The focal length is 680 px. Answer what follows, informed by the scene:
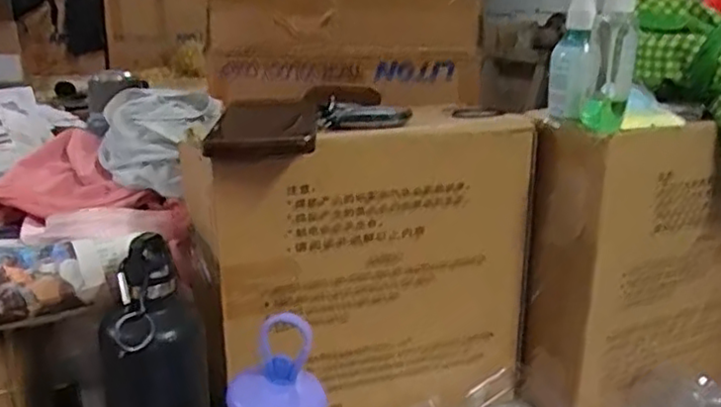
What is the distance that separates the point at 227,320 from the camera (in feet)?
1.732

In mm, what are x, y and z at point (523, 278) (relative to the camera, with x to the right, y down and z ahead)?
(151, 70, 628)

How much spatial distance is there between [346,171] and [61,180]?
1.042 ft

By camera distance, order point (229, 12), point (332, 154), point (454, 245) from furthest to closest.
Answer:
point (229, 12) > point (454, 245) > point (332, 154)

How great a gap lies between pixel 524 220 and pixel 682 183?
139 millimetres

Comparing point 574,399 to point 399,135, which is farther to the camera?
point 574,399

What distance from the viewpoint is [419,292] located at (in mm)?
591

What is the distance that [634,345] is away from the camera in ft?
2.070

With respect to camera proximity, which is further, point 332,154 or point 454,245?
point 454,245

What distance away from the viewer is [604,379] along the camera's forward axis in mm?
627

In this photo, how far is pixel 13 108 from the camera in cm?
132.0

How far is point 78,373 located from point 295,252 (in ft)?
0.991

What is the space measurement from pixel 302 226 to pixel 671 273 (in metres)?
0.347

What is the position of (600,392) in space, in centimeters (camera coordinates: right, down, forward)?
(22.3, 17.5, 62.9)

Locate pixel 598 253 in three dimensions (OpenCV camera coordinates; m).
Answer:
(0.200, 0.042, 0.573)

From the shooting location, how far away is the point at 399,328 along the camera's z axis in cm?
59.3

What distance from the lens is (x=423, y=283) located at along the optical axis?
589 millimetres

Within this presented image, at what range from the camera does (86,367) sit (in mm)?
672

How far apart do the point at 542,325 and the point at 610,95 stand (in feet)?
0.712

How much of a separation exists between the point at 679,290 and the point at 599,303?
0.338 feet

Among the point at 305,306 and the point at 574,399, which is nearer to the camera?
the point at 305,306

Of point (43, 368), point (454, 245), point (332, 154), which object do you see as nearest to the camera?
point (332, 154)

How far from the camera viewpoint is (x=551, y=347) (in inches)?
24.90
